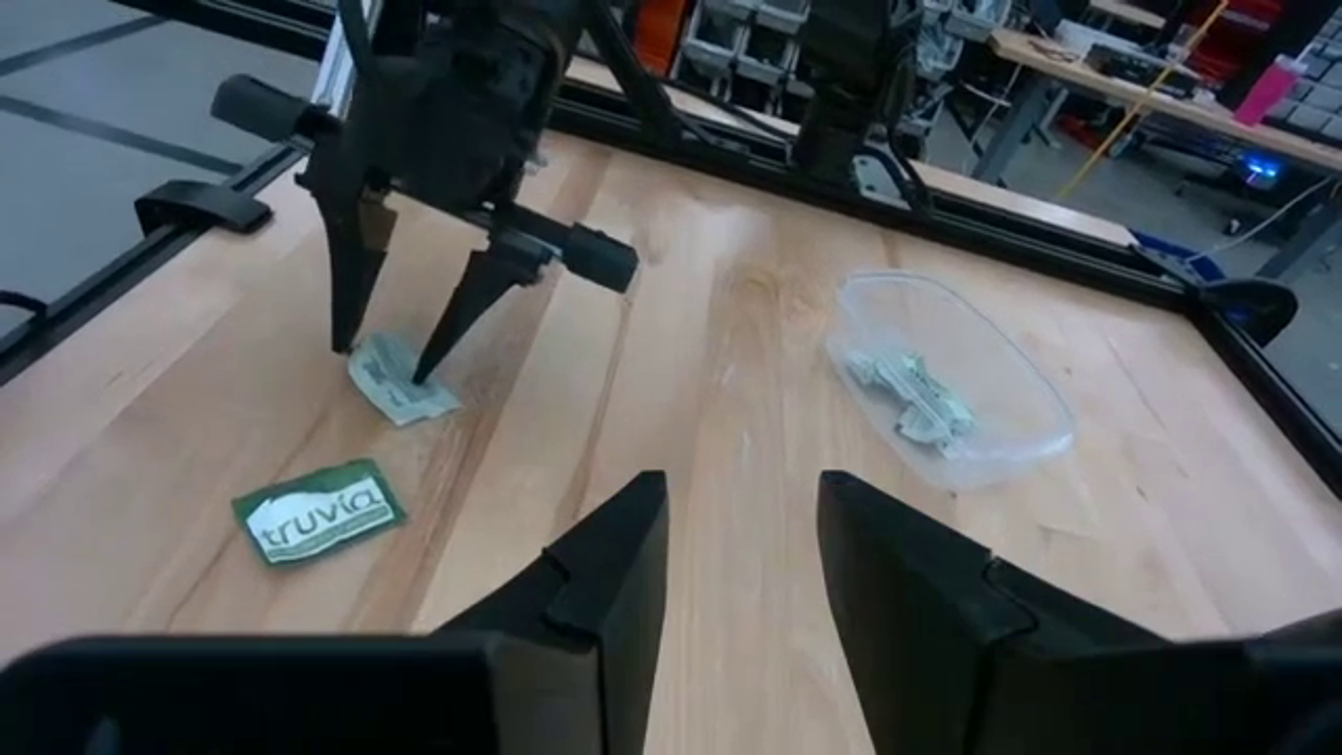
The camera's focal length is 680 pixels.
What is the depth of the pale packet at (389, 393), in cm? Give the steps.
Physical size ≈ 2.6 cm
Edge pixels: (376, 407), (414, 369)
Size in pixels = sqrt((414 - 376)^2 + (407 - 369)^2) = 54 px
Depth = focal length * physical size / size in pixels = 680 * 2.6 / 54 = 32.7 cm
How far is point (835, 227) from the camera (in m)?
0.556
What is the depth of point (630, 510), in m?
0.088
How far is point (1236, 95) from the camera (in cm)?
194.7
